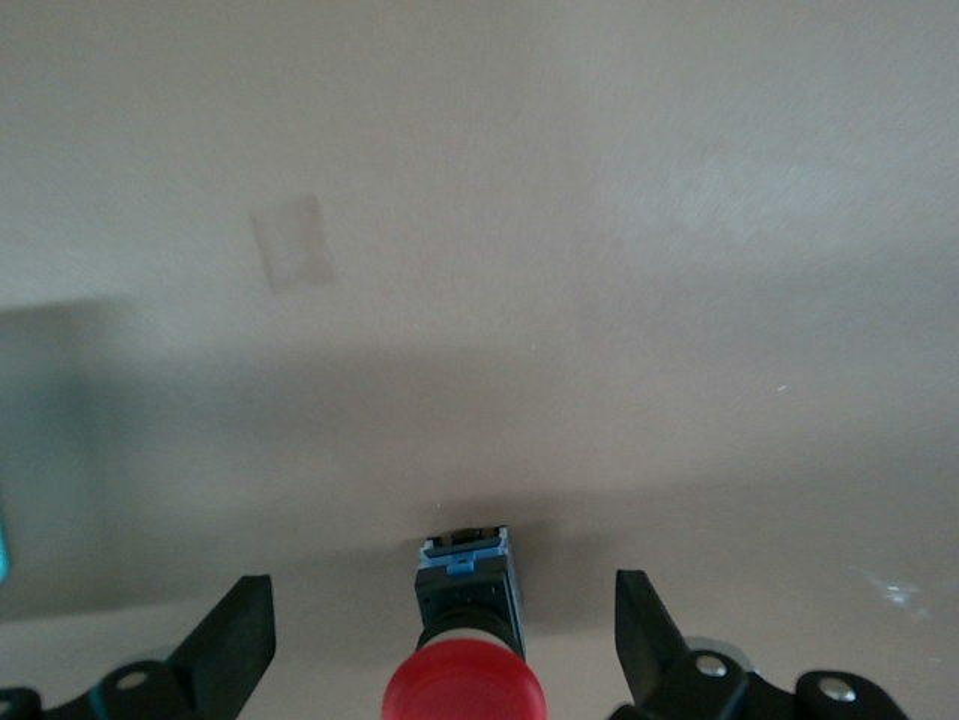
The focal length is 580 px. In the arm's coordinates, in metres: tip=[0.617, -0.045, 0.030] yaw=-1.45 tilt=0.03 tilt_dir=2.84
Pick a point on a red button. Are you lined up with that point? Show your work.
Red button: at (457, 678)
Where the gripper would land: (447, 586)
Error right in the image ≈ 0.005 m
Error up in the image ≈ -0.006 m
Image right, in the arm's axes = (cos(yaw), sin(yaw)) = (cos(-1.45), sin(-1.45)) = (0.121, -0.993)
Image up, in the arm's axes = (-sin(yaw), cos(yaw)) = (0.993, 0.121)
Move = error right × image right + error up × image up = 0.005 × (0.121, -0.993) + (-0.006) × (0.993, 0.121) = (-0.005, -0.006) m
Goal = tip + move = (0.617, -0.045) + (-0.005, -0.006) = (0.612, -0.051) m
Length of the move = √((-0.005)² + (-0.006)²) = 0.008 m
Lined up (within 0.02 m)? 0.008 < 0.02, so yes
